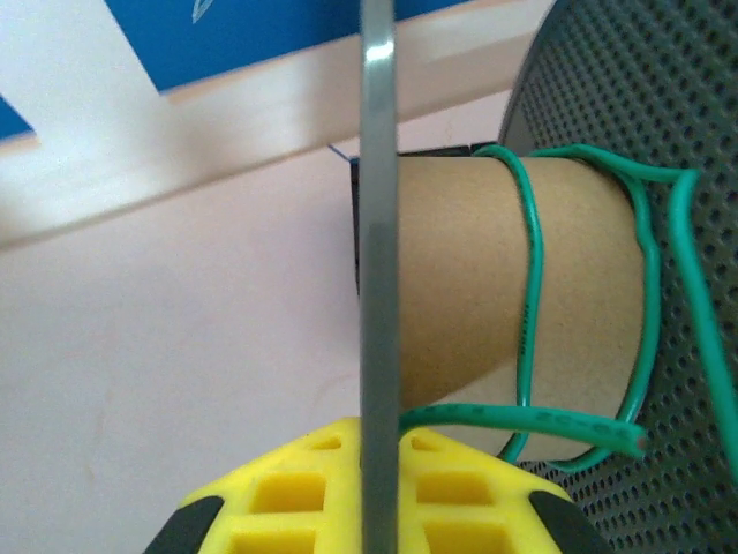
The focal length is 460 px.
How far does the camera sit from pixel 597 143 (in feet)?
0.41

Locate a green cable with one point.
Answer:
(533, 289)

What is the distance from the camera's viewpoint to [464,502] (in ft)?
0.24

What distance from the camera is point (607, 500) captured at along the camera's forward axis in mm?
118

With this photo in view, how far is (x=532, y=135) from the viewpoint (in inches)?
6.17

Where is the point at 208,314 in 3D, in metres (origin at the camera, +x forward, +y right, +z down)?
(0.473, -0.169, 0.040)

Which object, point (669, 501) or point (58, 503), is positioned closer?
point (669, 501)

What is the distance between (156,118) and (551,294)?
1.605 ft

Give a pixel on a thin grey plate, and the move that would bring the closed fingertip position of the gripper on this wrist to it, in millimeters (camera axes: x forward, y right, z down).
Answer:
(377, 208), offset (-44, -1, -42)

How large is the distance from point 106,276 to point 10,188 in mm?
132

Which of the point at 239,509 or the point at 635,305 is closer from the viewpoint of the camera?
the point at 239,509

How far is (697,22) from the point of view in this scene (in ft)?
0.32

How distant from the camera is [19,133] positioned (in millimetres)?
438

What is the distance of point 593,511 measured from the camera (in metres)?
0.12

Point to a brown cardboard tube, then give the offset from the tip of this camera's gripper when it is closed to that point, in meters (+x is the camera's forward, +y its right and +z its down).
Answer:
(461, 266), offset (0.006, 0.019, -0.037)

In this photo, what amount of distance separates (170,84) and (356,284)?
27.4 centimetres

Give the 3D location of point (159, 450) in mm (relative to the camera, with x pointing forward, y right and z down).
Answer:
(410, -191, 159)

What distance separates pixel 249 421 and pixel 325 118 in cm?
35.6

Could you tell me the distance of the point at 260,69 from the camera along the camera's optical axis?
47.0 cm

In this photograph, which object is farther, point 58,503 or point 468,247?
point 58,503
